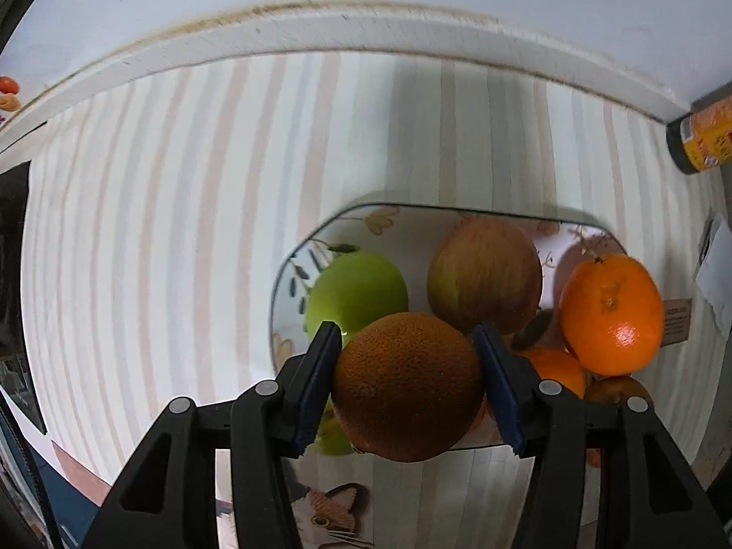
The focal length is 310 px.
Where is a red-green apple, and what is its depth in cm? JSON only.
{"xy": [485, 275], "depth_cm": 14.4}
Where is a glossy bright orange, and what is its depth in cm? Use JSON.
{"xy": [611, 313], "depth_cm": 14.9}
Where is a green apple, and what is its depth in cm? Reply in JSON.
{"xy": [358, 290], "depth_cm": 14.7}
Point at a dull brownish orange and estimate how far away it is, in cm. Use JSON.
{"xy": [406, 389], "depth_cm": 9.0}
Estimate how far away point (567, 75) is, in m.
0.228
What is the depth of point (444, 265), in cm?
16.0
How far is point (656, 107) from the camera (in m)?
0.235
